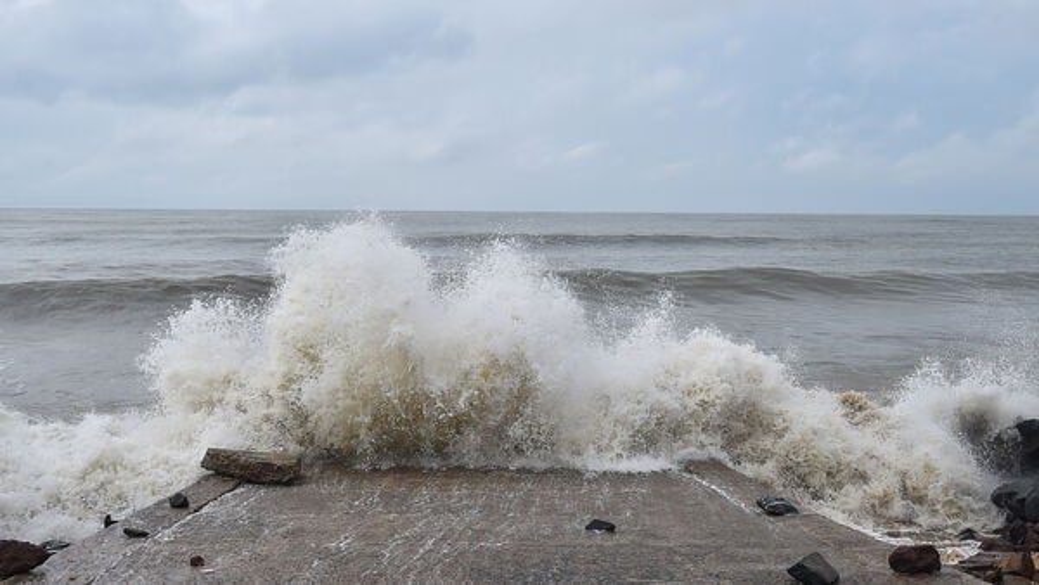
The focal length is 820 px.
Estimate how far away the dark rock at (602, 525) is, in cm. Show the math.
Edge pixels: (585, 525), (616, 528)
Real size ≈ 16.2 cm
Size in pixels = √((616 − 585)² + (528 − 525)²) = 31 px
Depth = focal length × real size / size in pixels = 820 × 16.2 / 31 = 428.5 cm
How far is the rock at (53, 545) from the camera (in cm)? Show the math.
Edge pixels: (40, 544), (70, 544)
Real size ≈ 17.1 cm
Size in pixels = 70 − 40 = 30 px
Depth = focal length × real size / size in pixels = 820 × 17.1 / 30 = 467.4 cm
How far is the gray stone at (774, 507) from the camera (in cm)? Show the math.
Edge pixels: (756, 506), (796, 506)
Real size ≈ 23.0 cm
Size in pixels = 796 − 756 = 40 px
Depth = focal length × real size / size in pixels = 820 × 23.0 / 40 = 471.5 cm
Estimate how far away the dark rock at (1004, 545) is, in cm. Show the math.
Edge pixels: (979, 546), (1024, 547)
Real size ≈ 26.9 cm
Size in pixels = √((1024 − 979)² + (547 − 546)²) = 45 px
Depth = focal length × real size / size in pixels = 820 × 26.9 / 45 = 490.2 cm
